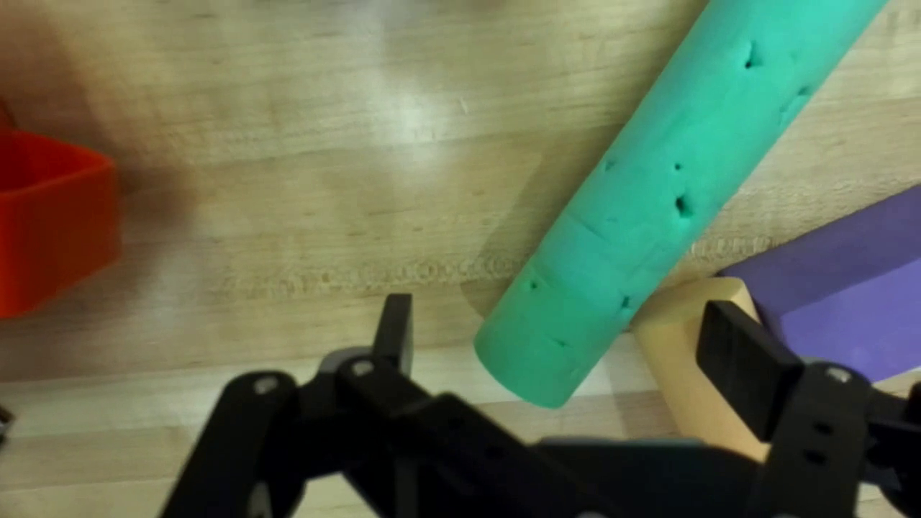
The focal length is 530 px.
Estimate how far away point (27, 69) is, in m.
0.171
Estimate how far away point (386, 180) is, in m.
0.181
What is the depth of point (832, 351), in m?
0.156
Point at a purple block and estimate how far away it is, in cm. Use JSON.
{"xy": [850, 288], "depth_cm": 14.9}
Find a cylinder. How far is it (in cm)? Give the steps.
Pixel: (677, 187)
Endpoints: (619, 133), (718, 211)
Size in the image = √((718 − 619)² + (211 − 133)²) = 126 px
Real size ≈ 3.5 cm
Distance = focal length × real size ÷ size in the image = 530 × 3.5 ÷ 126 = 14.7 cm
